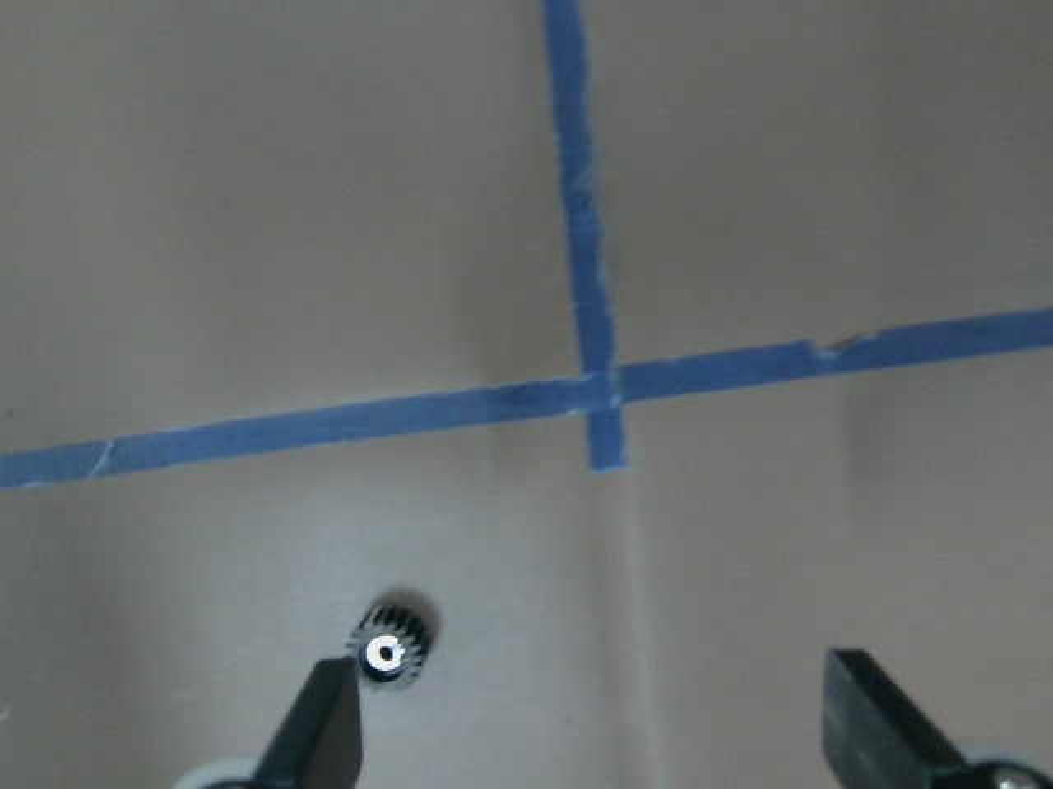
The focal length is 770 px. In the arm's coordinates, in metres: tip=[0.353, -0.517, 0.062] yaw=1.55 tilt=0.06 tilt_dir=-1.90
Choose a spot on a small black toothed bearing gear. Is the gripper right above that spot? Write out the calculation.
Small black toothed bearing gear: at (389, 645)
Where the gripper would land: (584, 581)
Gap right in the picture ≈ -0.056 m
Gap up in the picture ≈ -0.018 m
Picture right, in the arm's axes = (cos(yaw), sin(yaw)) = (cos(1.55), sin(1.55)) = (0.021, 1.000)
Picture up, in the arm's axes = (-sin(yaw), cos(yaw)) = (-1.000, 0.021)
Move = gap right × picture right + gap up × picture up = -0.056 × (0.021, 1.000) + (-0.018) × (-1.000, 0.021) = (0.017, -0.056) m
New position = tip + move = (0.353, -0.517) + (0.017, -0.056) = (0.370, -0.573) m
Distance to move = √(0.017² + (-0.056)²) = 0.059 m
Lined up (within 0.02 m)? 0.059 ≥ 0.02, so no
